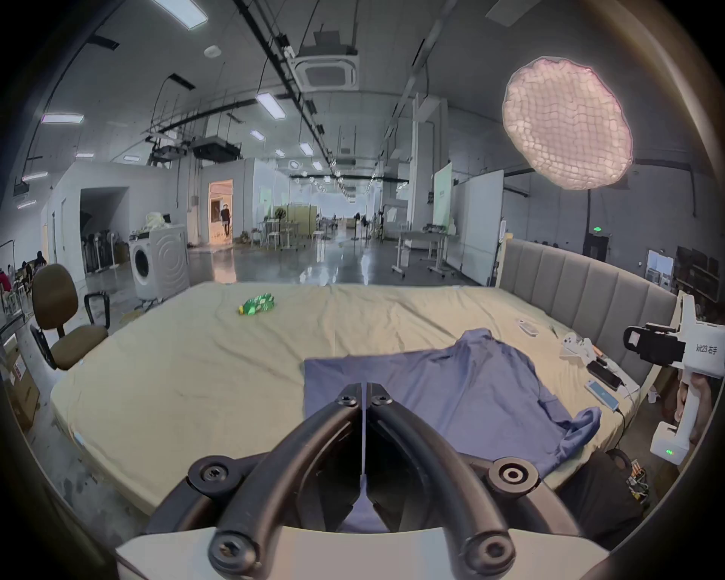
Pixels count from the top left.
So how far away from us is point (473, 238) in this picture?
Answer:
3.29 m
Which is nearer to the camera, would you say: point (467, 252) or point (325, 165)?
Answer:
Point (467, 252)
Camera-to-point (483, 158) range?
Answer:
6.10 m
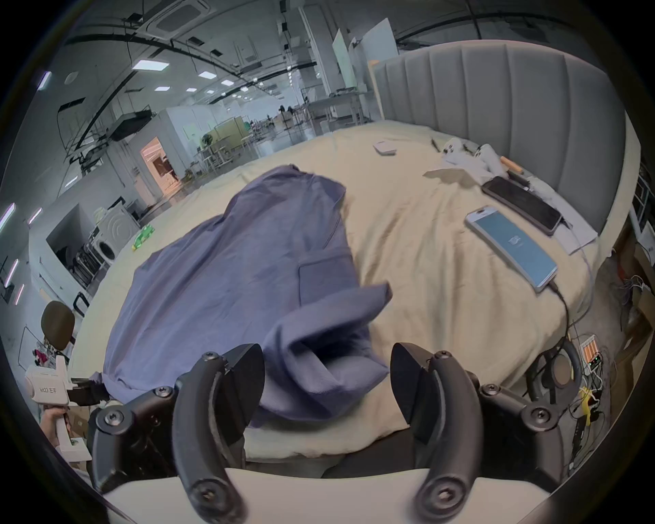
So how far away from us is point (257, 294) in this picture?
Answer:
0.24 m
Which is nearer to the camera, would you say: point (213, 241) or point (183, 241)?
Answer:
Point (213, 241)
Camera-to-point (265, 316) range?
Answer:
0.21 m
